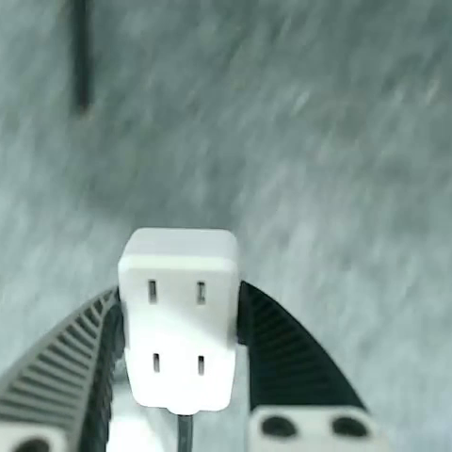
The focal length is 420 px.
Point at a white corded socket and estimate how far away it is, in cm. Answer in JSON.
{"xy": [178, 273], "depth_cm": 10.6}
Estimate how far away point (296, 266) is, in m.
0.149
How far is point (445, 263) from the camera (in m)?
0.142
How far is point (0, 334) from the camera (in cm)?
17.5
